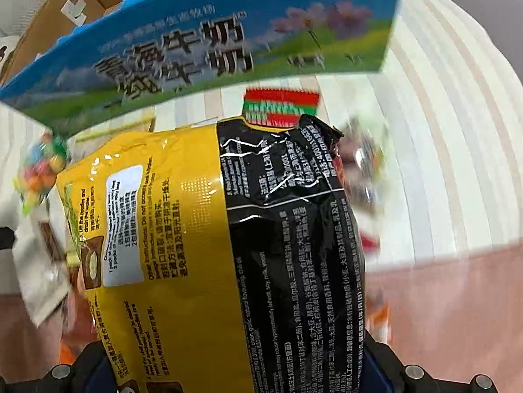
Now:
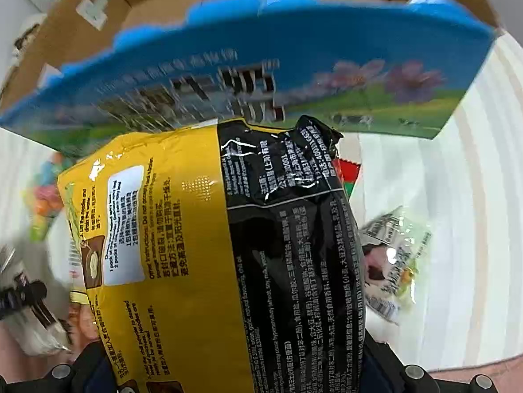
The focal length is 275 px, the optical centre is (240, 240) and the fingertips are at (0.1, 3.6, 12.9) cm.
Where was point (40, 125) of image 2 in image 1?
[39, 95]
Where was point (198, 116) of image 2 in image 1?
[182, 71]
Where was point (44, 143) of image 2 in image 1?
[38, 119]
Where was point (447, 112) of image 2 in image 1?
[382, 42]
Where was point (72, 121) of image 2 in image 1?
[70, 88]
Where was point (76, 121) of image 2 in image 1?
[73, 87]
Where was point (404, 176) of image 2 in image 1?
[358, 97]
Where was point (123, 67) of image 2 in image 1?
[123, 26]
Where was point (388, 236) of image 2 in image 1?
[354, 132]
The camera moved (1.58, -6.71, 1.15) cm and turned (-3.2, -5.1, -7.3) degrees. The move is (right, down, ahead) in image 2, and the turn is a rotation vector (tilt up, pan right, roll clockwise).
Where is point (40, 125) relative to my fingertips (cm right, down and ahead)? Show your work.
In image 1: (39, 95)
Lens distortion: too large to triangulate
Estimated depth ≈ 16.3 cm
Right of the camera ≈ -16.1 cm
Down from the camera ≈ -9.2 cm
From the fingertips = (right, down, depth) − fingertips = (-16.1, -9.2, 16.3) − (0.1, 3.6, 12.9) = (-16.2, -12.8, 3.4) cm
Is that point where the fingertips would close? no
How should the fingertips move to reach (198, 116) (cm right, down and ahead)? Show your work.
In image 1: (182, 71)
Lens distortion: too large to triangulate
Estimated depth ≈ 17.1 cm
Right of the camera ≈ -2.8 cm
Down from the camera ≈ -8.4 cm
From the fingertips = (right, down, depth) − fingertips = (-2.8, -8.4, 17.1) − (0.1, 3.6, 12.9) = (-2.9, -12.0, 4.2) cm
Is that point where the fingertips would close? no
